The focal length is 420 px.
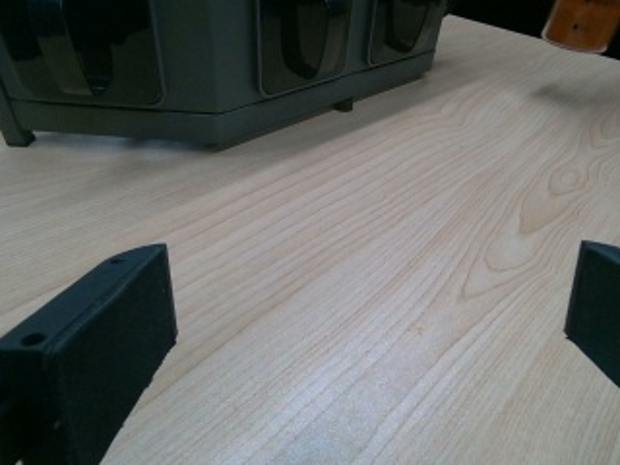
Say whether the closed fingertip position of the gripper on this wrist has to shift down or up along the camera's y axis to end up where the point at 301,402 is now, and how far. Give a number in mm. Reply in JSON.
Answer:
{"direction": "down", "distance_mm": 56}

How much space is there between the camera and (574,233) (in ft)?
0.811

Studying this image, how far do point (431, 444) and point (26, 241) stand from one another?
210mm

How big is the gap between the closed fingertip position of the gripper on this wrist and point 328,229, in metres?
0.125

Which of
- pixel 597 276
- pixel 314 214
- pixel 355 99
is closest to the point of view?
pixel 597 276

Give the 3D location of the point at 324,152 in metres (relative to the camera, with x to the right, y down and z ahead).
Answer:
(0.011, -0.058, 0.303)

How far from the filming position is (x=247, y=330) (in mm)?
183

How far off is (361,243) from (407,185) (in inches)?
2.77

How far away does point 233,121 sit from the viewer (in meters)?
0.277

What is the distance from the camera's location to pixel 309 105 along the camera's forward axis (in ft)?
1.064

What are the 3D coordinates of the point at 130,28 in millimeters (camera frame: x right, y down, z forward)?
(-96, -110, 229)

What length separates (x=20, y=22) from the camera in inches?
8.98

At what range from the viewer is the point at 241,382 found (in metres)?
0.163

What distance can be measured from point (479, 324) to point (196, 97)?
0.204 metres

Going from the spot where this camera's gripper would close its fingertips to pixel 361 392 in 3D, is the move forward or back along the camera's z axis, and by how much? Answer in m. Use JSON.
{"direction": "forward", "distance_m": 0.049}

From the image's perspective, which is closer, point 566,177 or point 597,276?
point 597,276

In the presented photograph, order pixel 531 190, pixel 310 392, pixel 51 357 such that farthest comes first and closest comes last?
1. pixel 531 190
2. pixel 310 392
3. pixel 51 357

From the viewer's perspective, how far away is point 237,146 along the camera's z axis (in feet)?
0.990

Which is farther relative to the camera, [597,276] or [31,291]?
[31,291]

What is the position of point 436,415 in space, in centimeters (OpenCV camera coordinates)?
(4.8, 6.9, 15.6)

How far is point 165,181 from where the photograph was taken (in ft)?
0.867

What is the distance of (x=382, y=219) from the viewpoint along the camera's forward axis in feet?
0.812

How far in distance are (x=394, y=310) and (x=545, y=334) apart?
0.070 m

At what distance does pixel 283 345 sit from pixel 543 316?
0.408 ft

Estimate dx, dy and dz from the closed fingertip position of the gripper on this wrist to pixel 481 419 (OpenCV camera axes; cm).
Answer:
(5.1, 6.3, 4.3)

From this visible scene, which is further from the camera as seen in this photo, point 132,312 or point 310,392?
point 310,392
